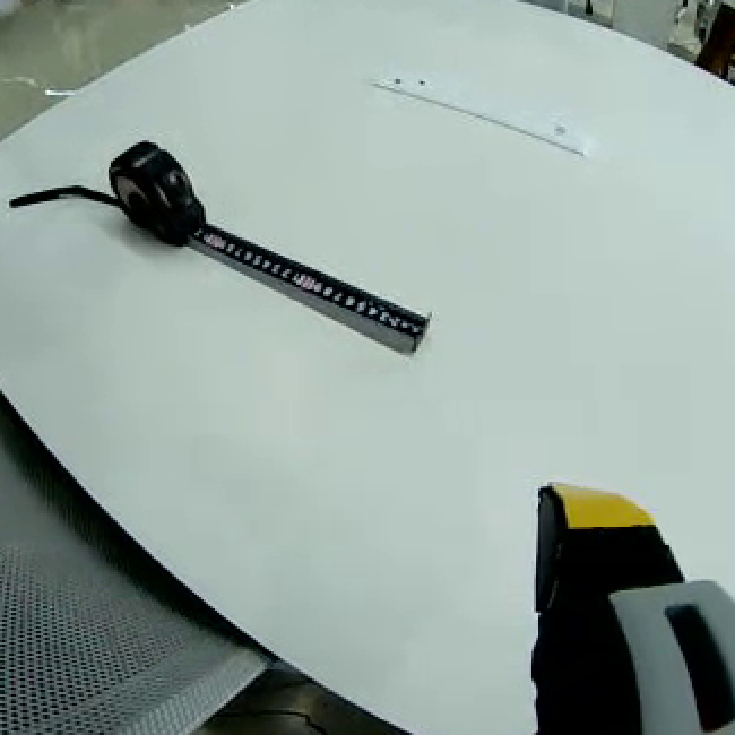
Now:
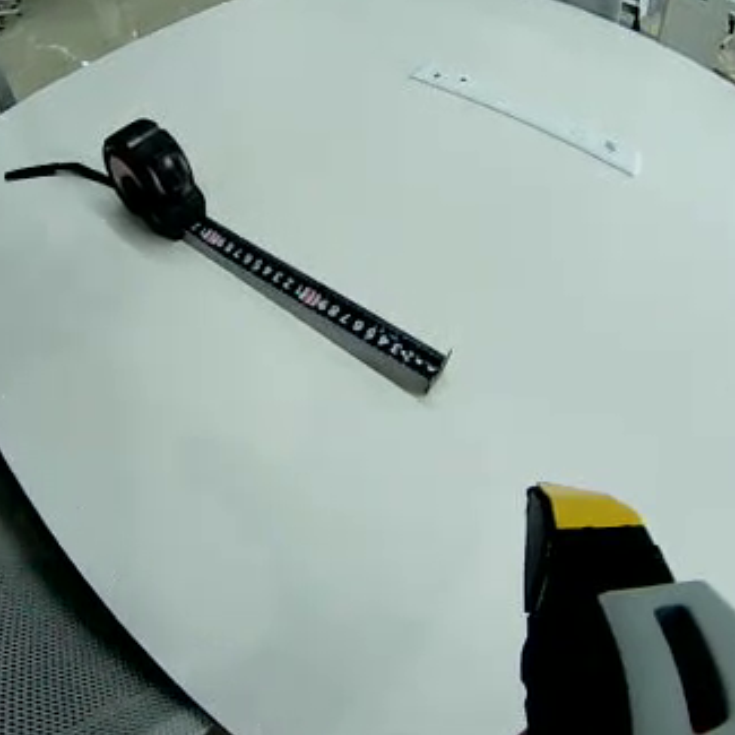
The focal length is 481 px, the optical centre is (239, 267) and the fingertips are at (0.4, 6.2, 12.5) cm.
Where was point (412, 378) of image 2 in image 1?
[400, 340]
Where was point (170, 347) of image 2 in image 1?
[188, 337]
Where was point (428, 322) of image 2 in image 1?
[409, 295]
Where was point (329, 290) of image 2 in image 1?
[321, 275]
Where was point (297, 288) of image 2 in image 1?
[294, 276]
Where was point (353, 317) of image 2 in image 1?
[345, 295]
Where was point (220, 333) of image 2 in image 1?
[230, 321]
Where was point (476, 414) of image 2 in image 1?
[462, 376]
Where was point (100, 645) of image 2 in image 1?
[152, 610]
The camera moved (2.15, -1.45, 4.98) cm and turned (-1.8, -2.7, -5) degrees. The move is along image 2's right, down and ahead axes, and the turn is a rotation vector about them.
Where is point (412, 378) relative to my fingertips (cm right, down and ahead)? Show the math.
In image 1: (400, 340)
Lens distortion: too large to triangulate
Depth by eye ≈ 27.2 cm
Right of the camera ≈ 10.4 cm
Down from the camera ≈ 6.7 cm
Offset = (right, down, depth) − fingertips = (10.4, 6.7, 27.2) − (0.4, 6.2, 12.5) = (10.0, 0.5, 14.7) cm
If I closed now, would that point be between the fingertips? no
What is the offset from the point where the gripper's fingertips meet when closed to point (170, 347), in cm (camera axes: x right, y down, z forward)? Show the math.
In image 1: (188, 337)
Lens distortion: small
With the camera's turn undone = (188, 337) rotated by (1.8, 2.7, 5) degrees = (206, 318)
Disparity in x = 206 − 170 = 36 px
Pixels from centre = 206 − 239 = -33 px
Depth = (focal length × move right − pixels from centre × move ahead) / disparity = (481 × 2.15 − (-33) × 4.98) / 36 = (1034.15 − (-164.34)) / 36 = 1198.49 / 36 = 33.3 cm
Right of the camera = (x − centre x) × depth / focal length = (170 − 239) × 33.3 / 481 = -4.8 cm
Down from the camera = (y − centre y) × depth / focal length = (347 − 267) × 33.3 / 481 = 5.5 cm
Offset = (right, down, depth) − fingertips = (-4.8, 5.5, 33.3) − (0.4, 6.2, 12.5) = (-5.2, -0.7, 20.8) cm
If I closed now, would that point be between the fingertips? no
